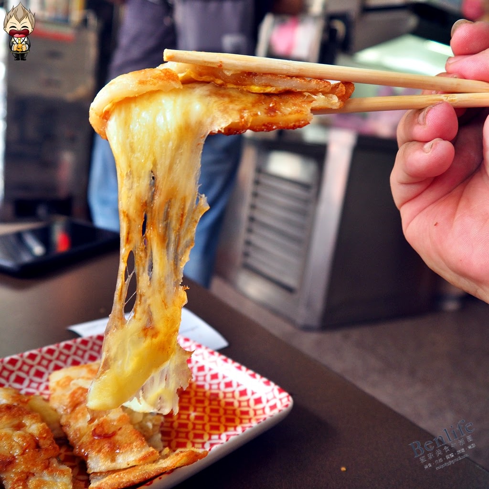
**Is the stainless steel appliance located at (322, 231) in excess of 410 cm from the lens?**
No.

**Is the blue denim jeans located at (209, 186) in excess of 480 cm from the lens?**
No.

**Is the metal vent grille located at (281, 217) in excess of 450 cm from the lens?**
No.

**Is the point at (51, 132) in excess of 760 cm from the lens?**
No.

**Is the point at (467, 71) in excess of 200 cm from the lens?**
No.

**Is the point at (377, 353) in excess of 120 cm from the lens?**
Yes.

